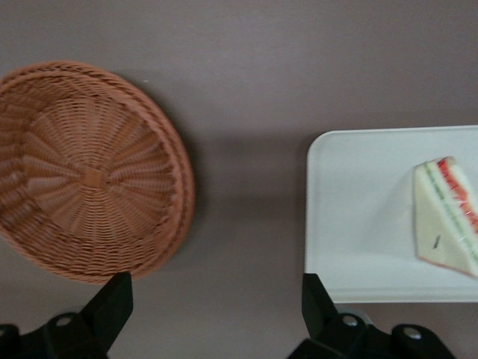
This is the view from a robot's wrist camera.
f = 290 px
Can you see the tray? Answer yes or no. -> yes
